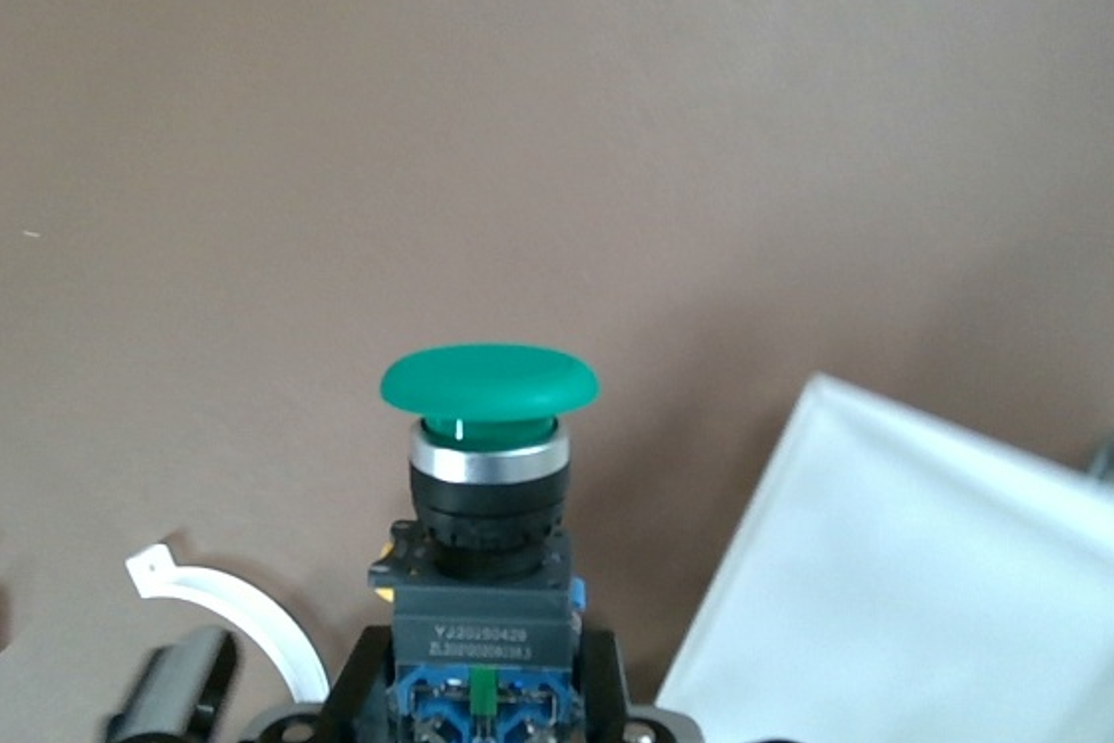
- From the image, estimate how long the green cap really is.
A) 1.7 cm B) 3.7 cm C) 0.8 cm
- B
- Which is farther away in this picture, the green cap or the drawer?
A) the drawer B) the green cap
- A
